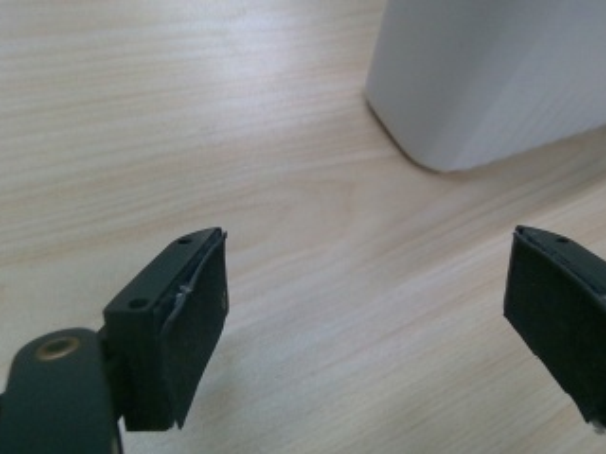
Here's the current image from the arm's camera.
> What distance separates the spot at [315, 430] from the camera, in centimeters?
12.2 cm
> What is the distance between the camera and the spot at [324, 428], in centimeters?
12.3 cm
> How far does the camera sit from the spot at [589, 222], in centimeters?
17.8 cm
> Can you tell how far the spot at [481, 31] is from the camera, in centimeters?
12.5 cm
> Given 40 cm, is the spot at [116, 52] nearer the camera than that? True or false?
true
